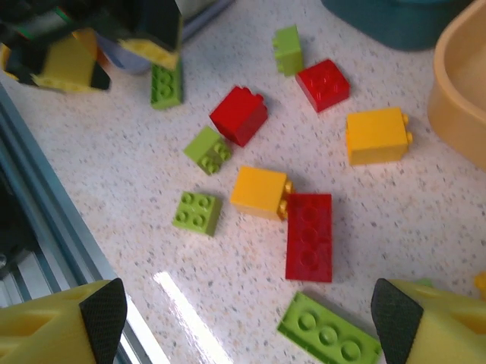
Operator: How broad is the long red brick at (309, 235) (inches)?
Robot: For the long red brick at (309, 235), the width is 1.2 inches.
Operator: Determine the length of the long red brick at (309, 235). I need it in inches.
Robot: In the real world, the longest dimension of the long red brick at (309, 235) is about 2.5 inches.
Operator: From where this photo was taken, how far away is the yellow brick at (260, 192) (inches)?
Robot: In camera coordinates, the yellow brick at (260, 192) has a depth of 8.9 inches.
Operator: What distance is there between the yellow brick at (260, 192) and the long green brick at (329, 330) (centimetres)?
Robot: Straight-line distance, the yellow brick at (260, 192) to the long green brick at (329, 330): 10.6 centimetres.
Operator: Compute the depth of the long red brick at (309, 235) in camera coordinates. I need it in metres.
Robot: From where the picture was taken, the long red brick at (309, 235) is about 0.214 metres away.
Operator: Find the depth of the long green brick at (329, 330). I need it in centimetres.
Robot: From where the picture was taken, the long green brick at (329, 330) is about 19.9 centimetres away.
